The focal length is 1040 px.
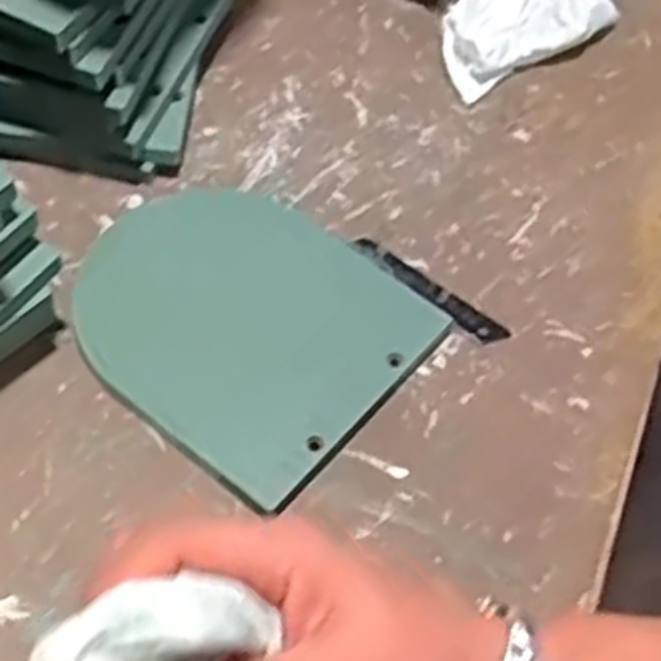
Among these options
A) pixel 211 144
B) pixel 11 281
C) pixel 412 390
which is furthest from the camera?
pixel 211 144

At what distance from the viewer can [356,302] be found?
56.5cm

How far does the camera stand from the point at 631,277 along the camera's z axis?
0.601m

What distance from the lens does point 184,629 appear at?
0.806 ft

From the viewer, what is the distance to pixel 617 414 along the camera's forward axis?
21.70 inches

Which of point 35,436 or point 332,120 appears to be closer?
point 35,436

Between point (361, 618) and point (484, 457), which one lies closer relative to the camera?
point (361, 618)

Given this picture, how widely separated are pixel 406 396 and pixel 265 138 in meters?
0.197

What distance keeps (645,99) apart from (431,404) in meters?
0.263

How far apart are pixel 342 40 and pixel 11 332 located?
0.321 m

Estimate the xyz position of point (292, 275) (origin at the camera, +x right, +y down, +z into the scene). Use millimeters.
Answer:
(-21, -29, 564)

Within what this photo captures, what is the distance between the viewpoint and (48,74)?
53.6 centimetres

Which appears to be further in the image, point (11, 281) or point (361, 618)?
point (11, 281)

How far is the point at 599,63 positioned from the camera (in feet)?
2.305

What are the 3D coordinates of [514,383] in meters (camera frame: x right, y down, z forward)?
(0.095, 0.029, 0.554)

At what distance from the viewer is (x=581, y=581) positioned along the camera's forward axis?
500mm

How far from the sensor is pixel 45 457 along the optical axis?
501 mm

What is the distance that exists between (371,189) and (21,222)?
224 mm

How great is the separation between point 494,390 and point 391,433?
6.1cm

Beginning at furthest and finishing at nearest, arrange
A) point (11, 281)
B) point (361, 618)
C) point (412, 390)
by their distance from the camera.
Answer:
point (412, 390), point (11, 281), point (361, 618)

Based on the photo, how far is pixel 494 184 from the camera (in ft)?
2.077

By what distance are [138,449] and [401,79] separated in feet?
1.017

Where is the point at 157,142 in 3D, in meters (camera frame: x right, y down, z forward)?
(-0.100, -0.107, 0.597)
